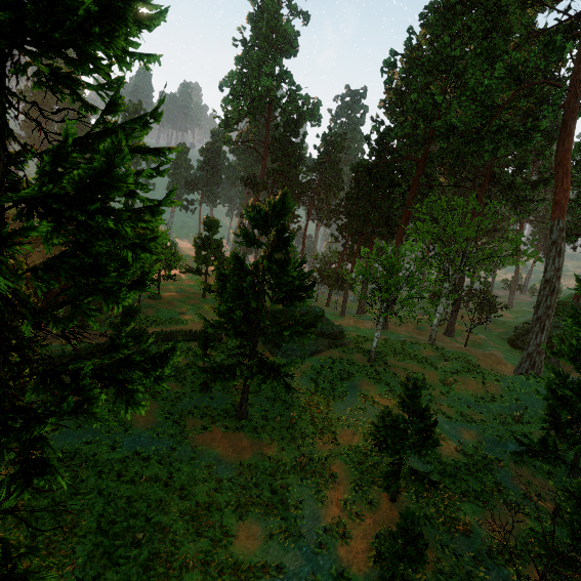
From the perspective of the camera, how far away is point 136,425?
18.3 m

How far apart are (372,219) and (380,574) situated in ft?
117

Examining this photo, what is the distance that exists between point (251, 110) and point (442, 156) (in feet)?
112

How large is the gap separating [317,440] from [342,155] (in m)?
72.4

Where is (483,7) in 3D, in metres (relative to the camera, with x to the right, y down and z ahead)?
(17.03, -25.08, 29.42)

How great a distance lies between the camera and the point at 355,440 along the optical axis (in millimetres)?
19661

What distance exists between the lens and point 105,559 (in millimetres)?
11928

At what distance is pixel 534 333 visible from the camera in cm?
2853

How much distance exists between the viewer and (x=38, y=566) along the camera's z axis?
36.6 feet

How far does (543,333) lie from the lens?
28.1 metres

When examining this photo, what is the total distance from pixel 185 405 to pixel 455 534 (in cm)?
1564

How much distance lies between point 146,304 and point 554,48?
45.5 metres

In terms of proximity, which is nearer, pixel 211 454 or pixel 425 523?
pixel 425 523

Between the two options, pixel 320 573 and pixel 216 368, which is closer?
pixel 320 573

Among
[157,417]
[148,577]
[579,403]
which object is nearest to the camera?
[148,577]

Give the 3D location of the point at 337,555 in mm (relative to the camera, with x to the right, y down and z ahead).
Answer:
(1830, 10407, 12979)

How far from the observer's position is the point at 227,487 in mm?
16205

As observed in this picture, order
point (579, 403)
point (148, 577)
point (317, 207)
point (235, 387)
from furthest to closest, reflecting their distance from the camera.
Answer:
point (317, 207)
point (235, 387)
point (579, 403)
point (148, 577)

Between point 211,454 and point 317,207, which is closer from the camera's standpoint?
point 211,454

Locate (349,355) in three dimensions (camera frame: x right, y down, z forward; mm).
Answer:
(5240, 5723, 29345)

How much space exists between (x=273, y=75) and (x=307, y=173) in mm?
17375

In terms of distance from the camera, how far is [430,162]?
33.2m

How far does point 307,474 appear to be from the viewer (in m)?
17.3
